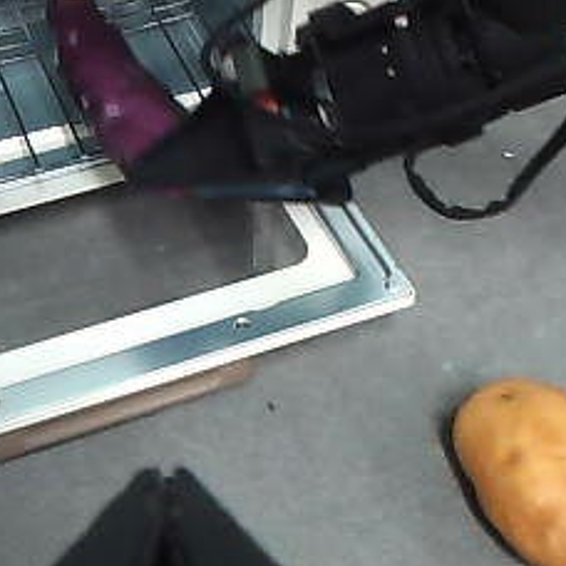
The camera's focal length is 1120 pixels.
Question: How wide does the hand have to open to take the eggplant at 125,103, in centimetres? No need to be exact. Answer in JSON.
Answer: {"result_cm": 4}

